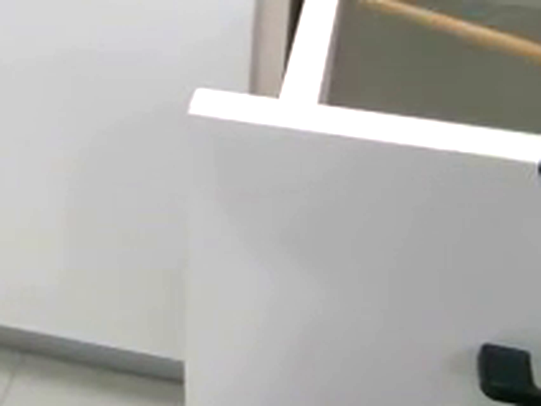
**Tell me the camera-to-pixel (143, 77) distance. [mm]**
551 mm.

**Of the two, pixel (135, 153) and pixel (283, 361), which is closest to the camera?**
Pixel (283, 361).

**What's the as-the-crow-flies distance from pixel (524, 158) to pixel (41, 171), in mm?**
394 mm.

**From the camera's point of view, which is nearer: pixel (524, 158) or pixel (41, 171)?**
Pixel (524, 158).

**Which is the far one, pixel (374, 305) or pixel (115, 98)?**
Pixel (115, 98).

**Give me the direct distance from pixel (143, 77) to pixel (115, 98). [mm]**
26 mm.

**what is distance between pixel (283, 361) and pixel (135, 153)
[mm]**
238 mm.

